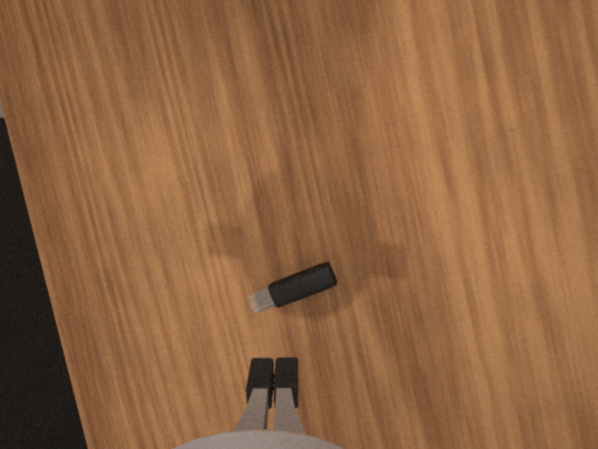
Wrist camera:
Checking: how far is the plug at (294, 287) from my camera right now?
19.4 centimeters.

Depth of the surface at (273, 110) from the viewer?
20.1 centimeters.

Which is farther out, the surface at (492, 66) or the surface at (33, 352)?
The surface at (33, 352).

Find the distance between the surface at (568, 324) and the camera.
17.6 centimeters.

